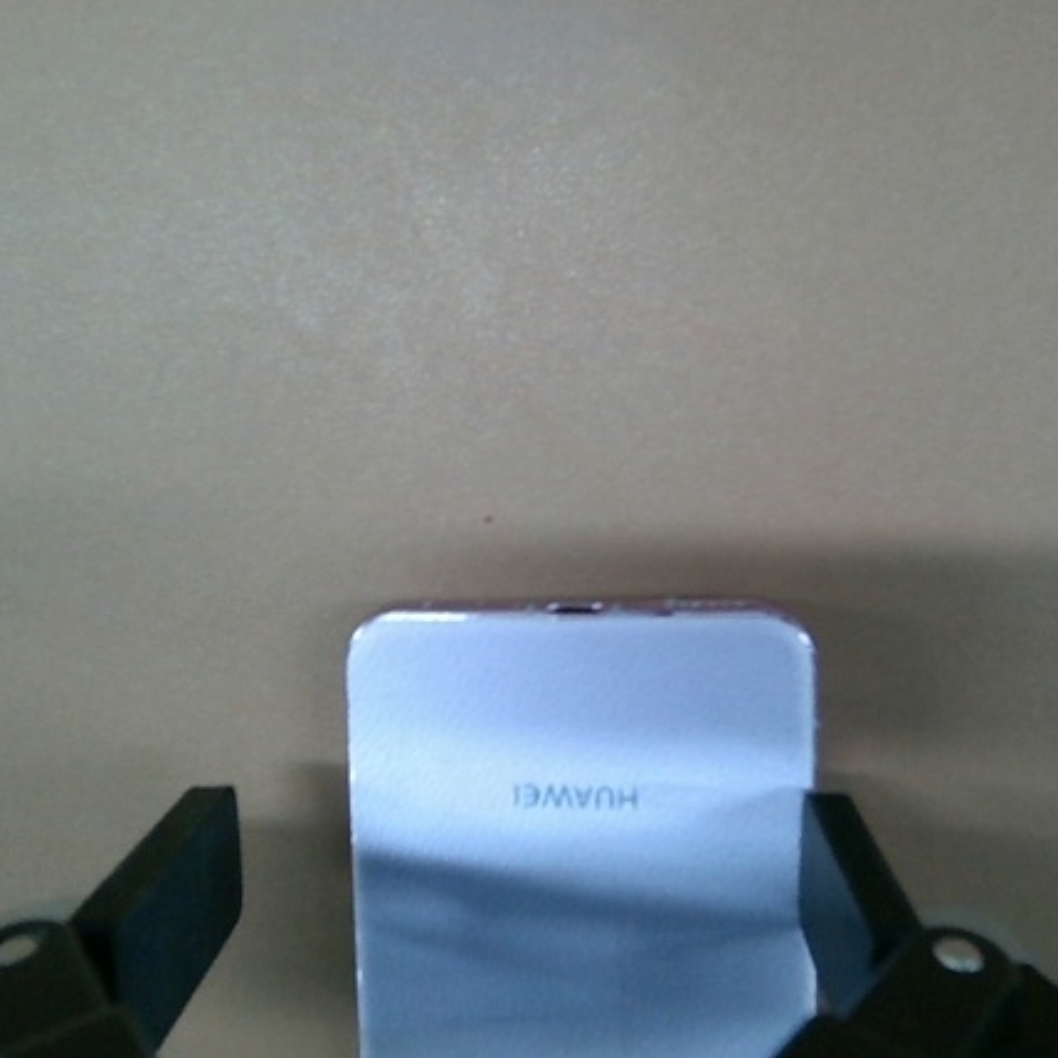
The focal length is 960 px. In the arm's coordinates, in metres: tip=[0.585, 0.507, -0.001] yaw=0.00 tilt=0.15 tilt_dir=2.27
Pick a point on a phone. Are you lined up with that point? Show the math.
Phone: pixel (585, 824)
Where the gripper would land: (530, 817)
Error right in the picture: about 0.011 m
Error up in the picture: about 0.004 m
Picture right, in the arm's axes = (cos(yaw), sin(yaw)) = (cos(0.00), sin(0.00)) = (1.000, 0.000)
Picture up, in the arm's axes = (-sin(yaw), cos(yaw)) = (0.000, 1.000)
Move = error right * picture right + error up * picture up = 0.011 * (1.000, 0.000) + 0.004 * (0.000, 1.000) = (0.011, 0.004) m
Target = tip + move = (0.585, 0.507) + (0.011, 0.004) = (0.596, 0.511) m
Length of the move = sqrt(0.011^2 + 0.004^2) = 0.012 m
Lined up (within 0.02 m)? 0.012 < 0.02, so yes
